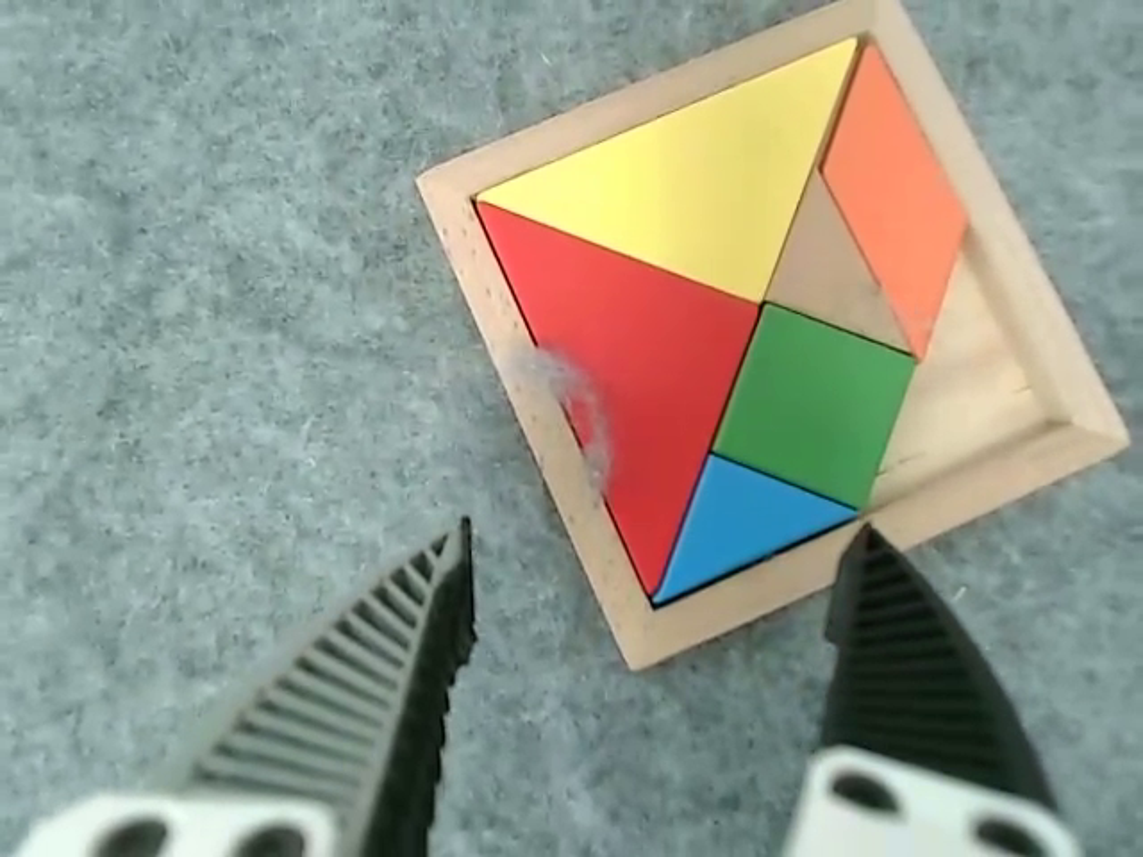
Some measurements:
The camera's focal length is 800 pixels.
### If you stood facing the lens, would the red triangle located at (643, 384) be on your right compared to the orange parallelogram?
Yes

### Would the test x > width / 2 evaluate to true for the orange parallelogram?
Yes

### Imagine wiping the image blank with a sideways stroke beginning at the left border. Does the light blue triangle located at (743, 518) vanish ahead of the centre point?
No

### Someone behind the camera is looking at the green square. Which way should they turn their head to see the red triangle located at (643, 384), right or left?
Left

